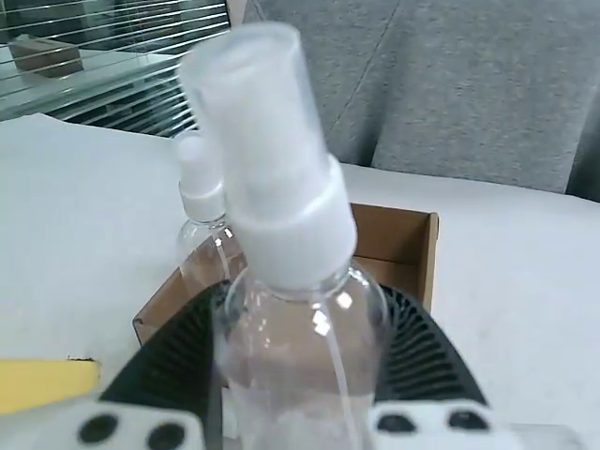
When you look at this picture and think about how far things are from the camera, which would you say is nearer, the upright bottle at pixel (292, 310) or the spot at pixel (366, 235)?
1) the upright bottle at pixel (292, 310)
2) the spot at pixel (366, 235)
1) the upright bottle at pixel (292, 310)
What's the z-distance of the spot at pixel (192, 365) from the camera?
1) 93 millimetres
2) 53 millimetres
1) 93 millimetres
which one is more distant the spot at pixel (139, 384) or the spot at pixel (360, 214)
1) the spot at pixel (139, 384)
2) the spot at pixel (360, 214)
2) the spot at pixel (360, 214)
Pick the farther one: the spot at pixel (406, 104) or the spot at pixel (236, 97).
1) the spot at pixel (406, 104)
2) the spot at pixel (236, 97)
1) the spot at pixel (406, 104)
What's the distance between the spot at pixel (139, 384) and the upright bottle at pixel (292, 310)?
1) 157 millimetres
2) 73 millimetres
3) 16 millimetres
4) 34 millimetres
4) 34 millimetres
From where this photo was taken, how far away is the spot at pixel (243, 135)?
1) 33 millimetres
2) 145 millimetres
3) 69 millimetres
3) 69 millimetres
